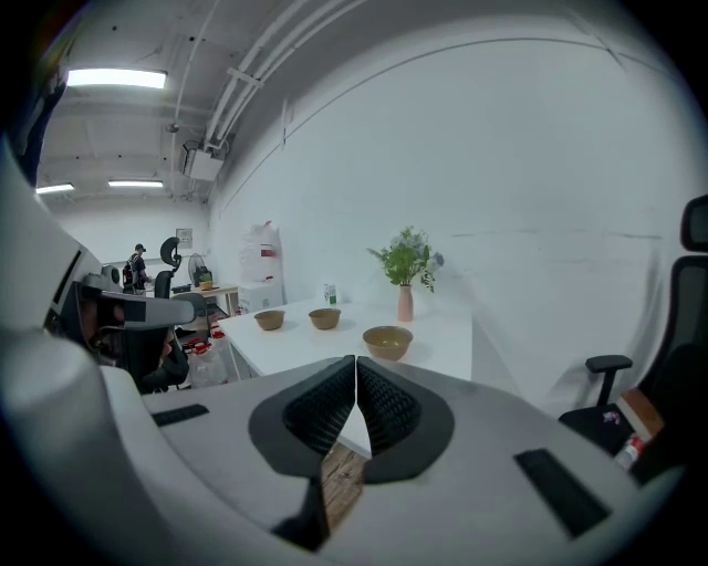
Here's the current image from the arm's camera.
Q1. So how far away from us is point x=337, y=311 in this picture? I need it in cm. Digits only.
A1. 59

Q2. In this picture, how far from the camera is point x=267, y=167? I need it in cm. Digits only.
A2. 144

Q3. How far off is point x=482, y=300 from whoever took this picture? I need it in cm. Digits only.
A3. 55

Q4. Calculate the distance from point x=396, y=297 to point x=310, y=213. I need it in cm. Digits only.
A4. 79

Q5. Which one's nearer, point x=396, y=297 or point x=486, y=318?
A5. point x=486, y=318

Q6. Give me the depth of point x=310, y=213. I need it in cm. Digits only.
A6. 107

